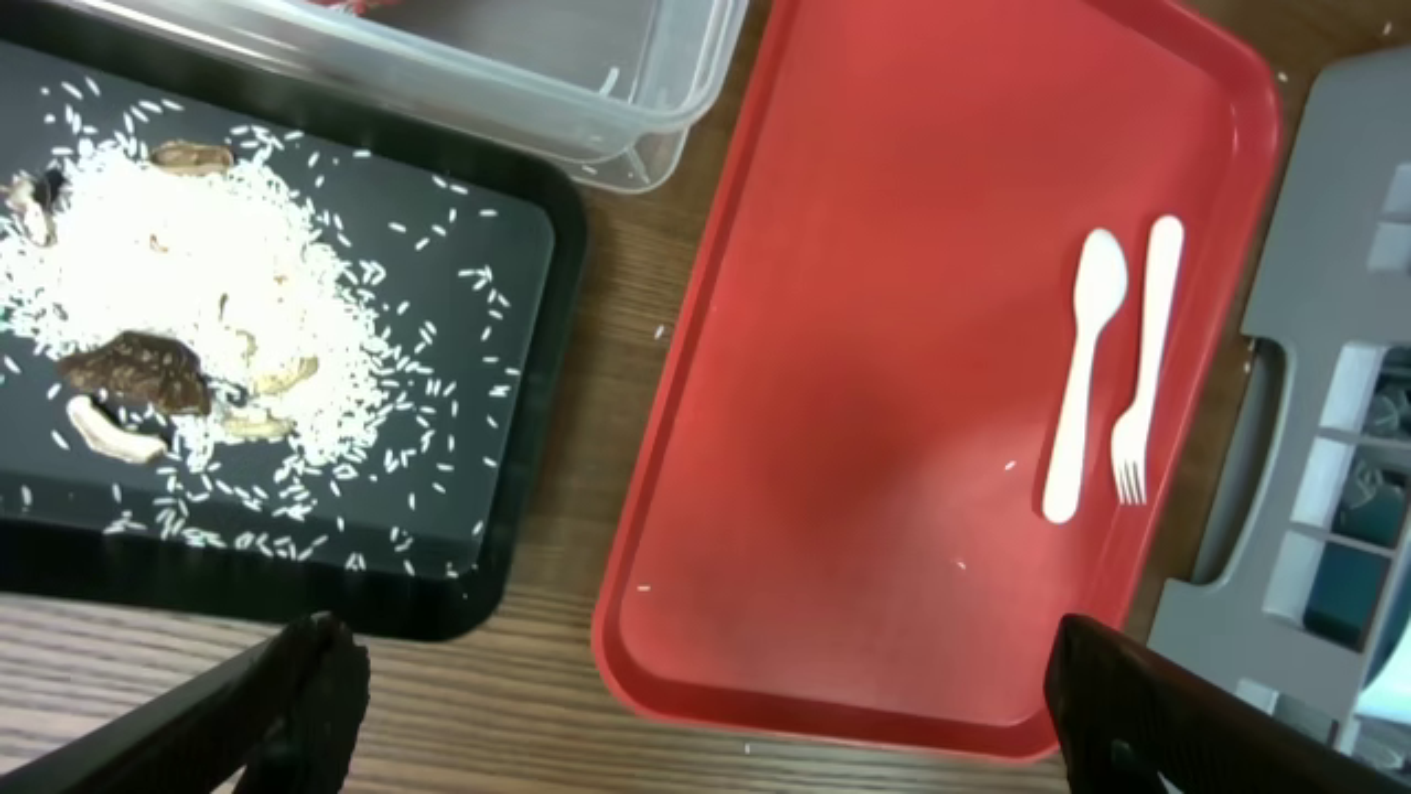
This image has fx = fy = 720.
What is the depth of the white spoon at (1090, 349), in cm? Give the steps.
Real size ~ 15.8 cm
Opposite edges: (1061, 524), (1110, 233)
Size in pixels = sqrt((1110 - 1061)**2 + (524 - 233)**2) = 295 px
Distance = focal length * real size / size in pixels = 720 * 15.8 / 295 = 38.6 cm
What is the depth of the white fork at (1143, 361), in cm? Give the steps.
Real size ~ 15.9 cm
Opposite edges: (1123, 504), (1165, 218)
Size in pixels = sqrt((1165 - 1123)**2 + (504 - 218)**2) = 289 px
Distance = focal length * real size / size in pixels = 720 * 15.9 / 289 = 39.6 cm
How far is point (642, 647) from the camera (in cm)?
33.5
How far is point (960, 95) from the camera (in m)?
0.346
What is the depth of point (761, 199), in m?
0.324
